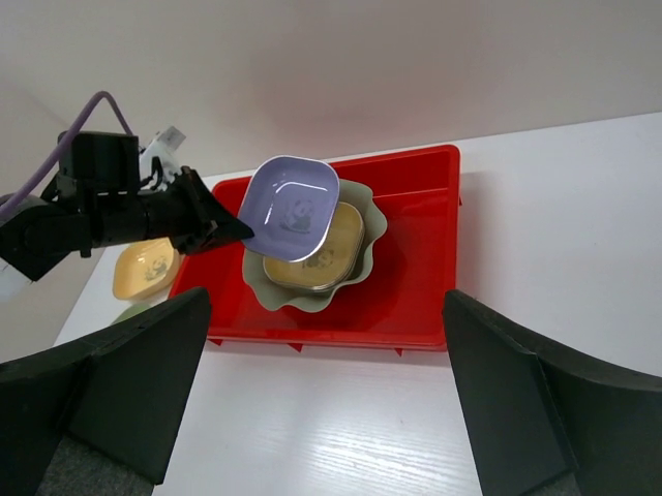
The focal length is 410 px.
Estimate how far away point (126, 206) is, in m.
0.42
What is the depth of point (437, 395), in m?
0.47
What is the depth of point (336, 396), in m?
0.52
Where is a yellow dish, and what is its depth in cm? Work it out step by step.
Location: (327, 268)
Edges: (281, 285), (363, 225)
Apparent span = √((363 - 281)² + (285 - 225)²) = 102 px
Actual span ≈ 14.5 cm
Distance from the camera = focal length × actual span / apparent span = 410 × 14.5 / 102 = 58.3 cm
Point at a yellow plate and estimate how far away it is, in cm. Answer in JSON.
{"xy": [148, 266], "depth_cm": 80.9}
